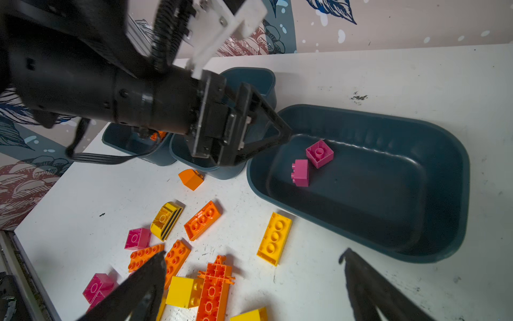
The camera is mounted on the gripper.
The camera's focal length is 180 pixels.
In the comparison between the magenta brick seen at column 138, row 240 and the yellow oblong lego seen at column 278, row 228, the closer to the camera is the yellow oblong lego.
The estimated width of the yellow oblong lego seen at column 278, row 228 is 3.2 cm.
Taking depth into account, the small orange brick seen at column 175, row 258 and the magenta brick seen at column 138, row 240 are 9.2 cm apart.
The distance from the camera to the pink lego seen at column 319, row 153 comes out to 30.4 cm.
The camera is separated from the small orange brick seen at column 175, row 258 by 30.0 cm.
